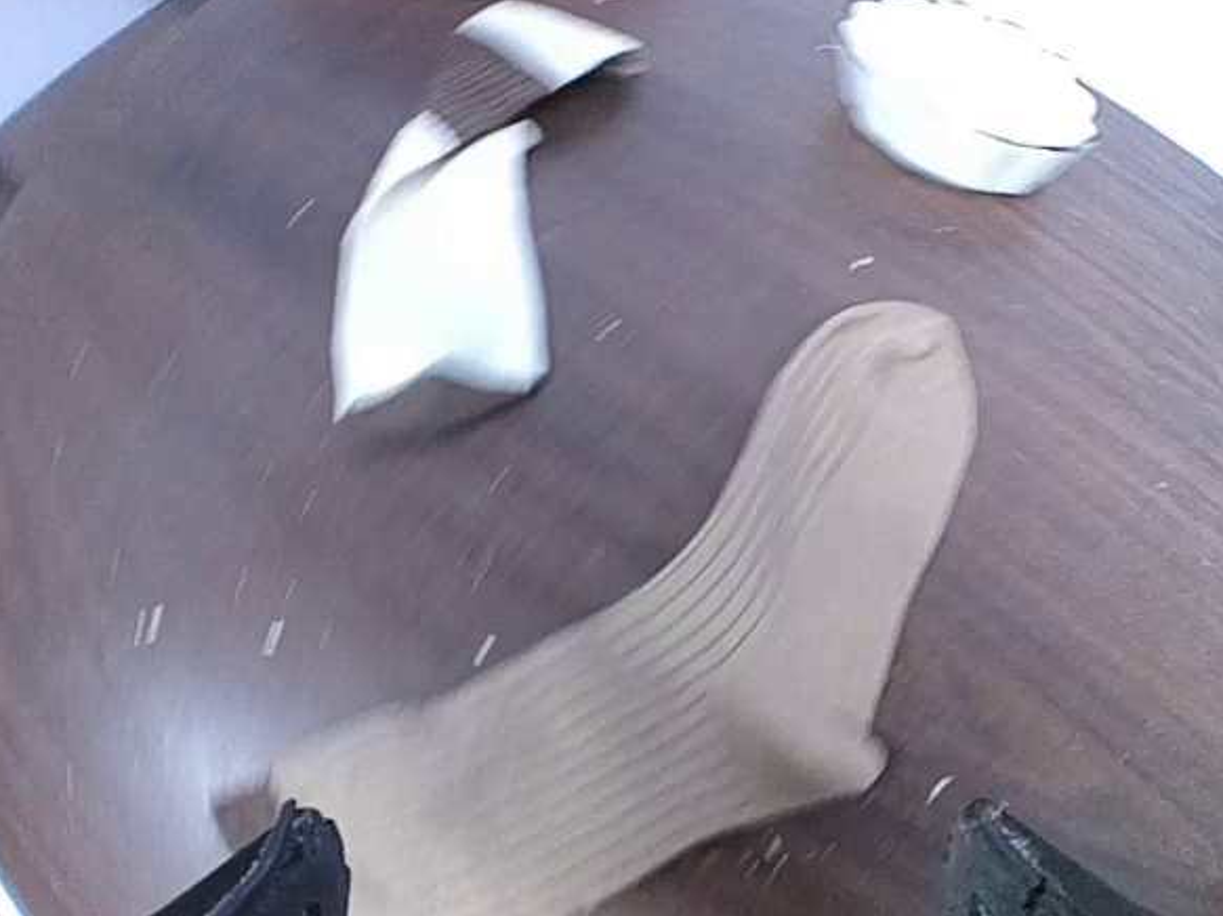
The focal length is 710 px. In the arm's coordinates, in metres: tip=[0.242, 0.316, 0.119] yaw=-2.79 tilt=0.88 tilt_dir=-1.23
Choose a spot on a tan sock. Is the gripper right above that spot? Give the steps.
Tan sock: at (698, 711)
Spot straight below the gripper: (639, 834)
Error right in the image ≈ 0.018 m
Error up in the image ≈ 0.037 m
Image right, in the arm's axes = (cos(yaw), sin(yaw)) = (cos(-2.79), sin(-2.79)) = (-0.939, -0.344)
Image up, in the arm's axes = (-sin(yaw), cos(yaw)) = (0.344, -0.939)
Move = error right × image right + error up × image up = 0.018 × (-0.939, -0.344) + 0.037 × (0.344, -0.939) = (-0.004, -0.041) m
Goal = tip + move = (0.242, 0.316) + (-0.004, -0.041) = (0.238, 0.275) m
Length of the move = √((-0.004)² + (-0.041)²) = 0.041 m
Lined up (within 0.02 m)? 0.041 ≥ 0.02, so no
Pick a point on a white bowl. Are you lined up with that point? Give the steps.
White bowl: at (997, 122)
Spot straight below the gripper: (639, 834)
Error right in the image ≈ 0.174 m
Error up in the image ≈ 0.279 m
Image right, in the arm's axes = (cos(yaw), sin(yaw)) = (cos(-2.79), sin(-2.79)) = (-0.939, -0.344)
Image up, in the arm's axes = (-sin(yaw), cos(yaw)) = (0.344, -0.939)
Move = error right × image right + error up × image up = 0.174 × (-0.939, -0.344) + 0.279 × (0.344, -0.939) = (-0.067, -0.322) m
Goal = tip + move = (0.242, 0.316) + (-0.067, -0.322) = (0.175, -0.006) m
Length of the move = √((-0.067)² + (-0.322)²) = 0.329 m
Lined up (within 0.02 m)? 0.329 ≥ 0.02, so no
